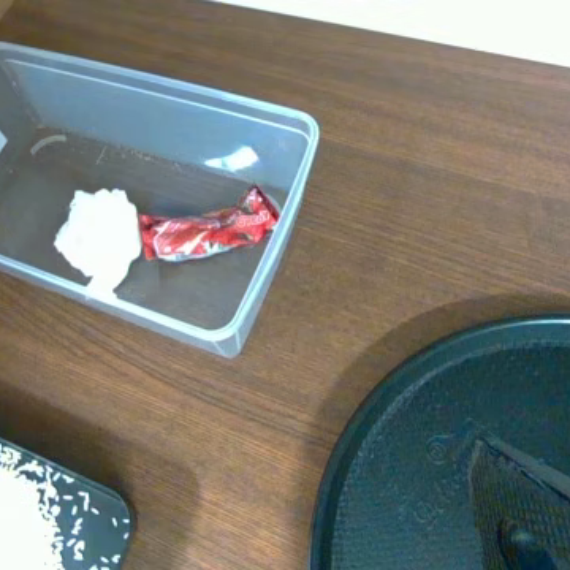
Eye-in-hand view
What forward distance along the gripper's axis separates the fingertips from the white tissue at [98, 238]?
Answer: 13.6 in
How far should you strafe to line up with the white tissue at [98, 238]?
Answer: 4.2 in left
Estimate the left/right move needed to align the gripper with the flat black bin at [79, 523].
Answer: 4.2 in left
I'd like to know the vertical offset, gripper frame, from my fingers' line to the flat black bin at [79, 523].
Answer: 9.9 in down
Suppose you drive the end effector forward by 10 in. Would you still come up short of the flat black bin at [79, 523]?
Answer: No
Please estimate how far the round tray at [539, 428] lies ahead of the gripper tips along its pointing axis.
Answer: 8.3 in
Is it a move to the right to line the TCP up with the round tray at [539, 428]?
Answer: Yes
